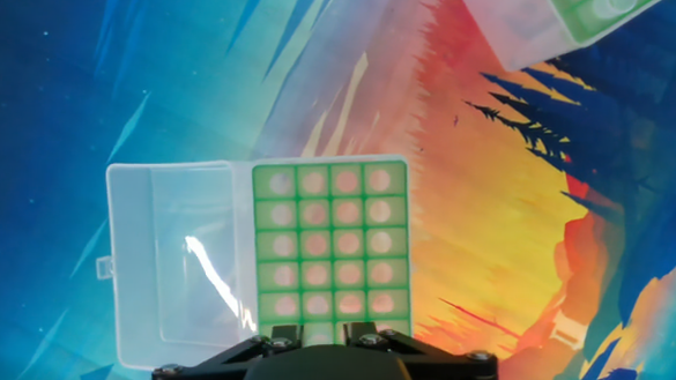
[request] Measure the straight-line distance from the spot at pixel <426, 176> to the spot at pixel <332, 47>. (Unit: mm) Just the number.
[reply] 125
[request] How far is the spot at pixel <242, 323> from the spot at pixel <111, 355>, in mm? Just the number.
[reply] 110
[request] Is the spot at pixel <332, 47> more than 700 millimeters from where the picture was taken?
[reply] no
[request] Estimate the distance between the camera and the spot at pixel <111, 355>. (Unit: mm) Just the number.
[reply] 424
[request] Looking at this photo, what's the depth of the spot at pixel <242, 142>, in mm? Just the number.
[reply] 413
